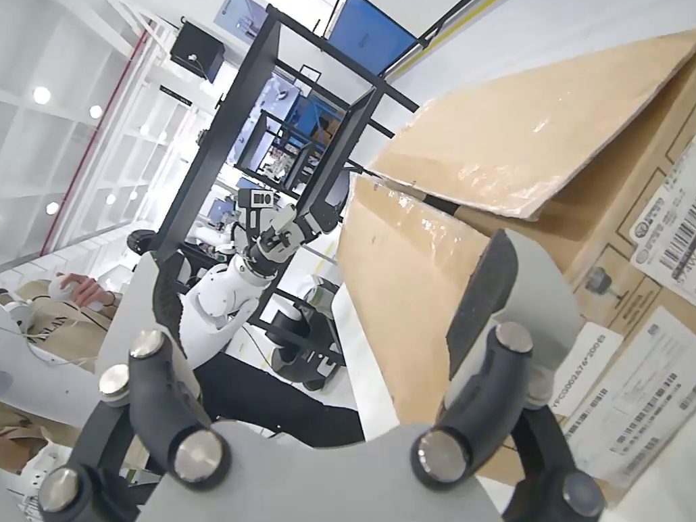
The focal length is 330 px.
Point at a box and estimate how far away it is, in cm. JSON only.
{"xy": [635, 160], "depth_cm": 13.2}
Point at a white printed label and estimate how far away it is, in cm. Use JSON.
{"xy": [668, 368], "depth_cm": 16.3}
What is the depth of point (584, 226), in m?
0.141
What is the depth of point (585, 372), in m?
0.156
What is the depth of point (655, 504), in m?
0.176
